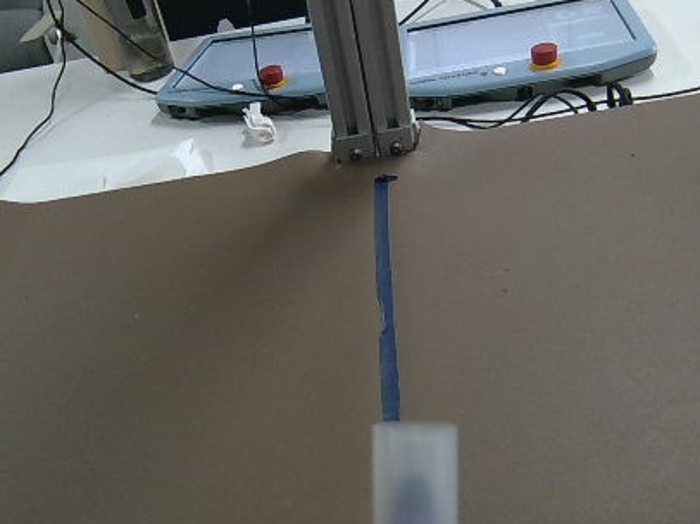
Prompt: How much distance separates the camera from pixel (538,99) in cm?
Response: Approx. 90.1 centimetres

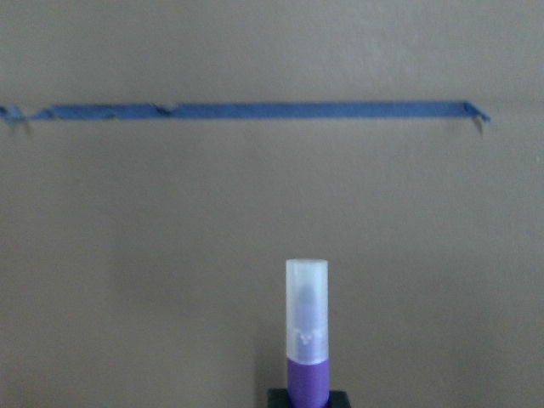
Prompt: How much distance separates the camera from pixel (213,55) in cm?
Response: Approx. 24.5 centimetres

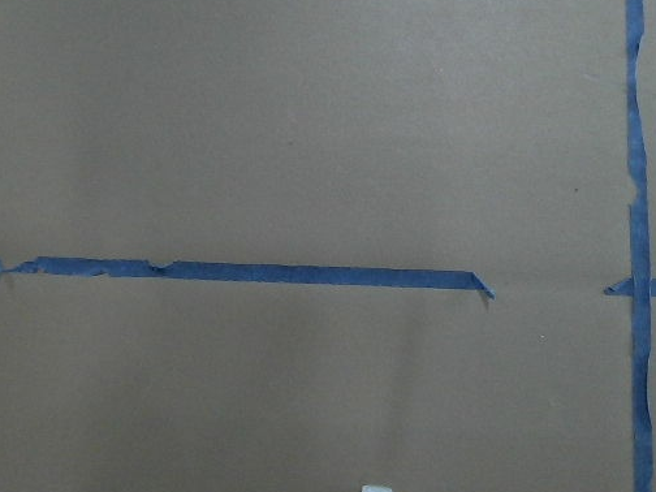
Prompt: How much distance separates the camera from pixel (445,345) in cm?
Response: Approx. 33.3 centimetres

